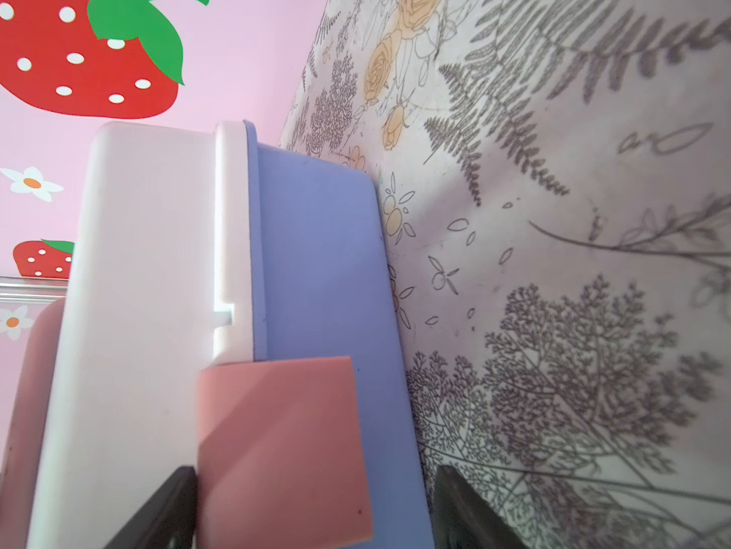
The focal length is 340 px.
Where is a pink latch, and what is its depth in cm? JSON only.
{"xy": [283, 459], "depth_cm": 9.7}
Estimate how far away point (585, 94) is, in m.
0.087
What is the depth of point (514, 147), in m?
0.105
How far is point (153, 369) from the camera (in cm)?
10.6
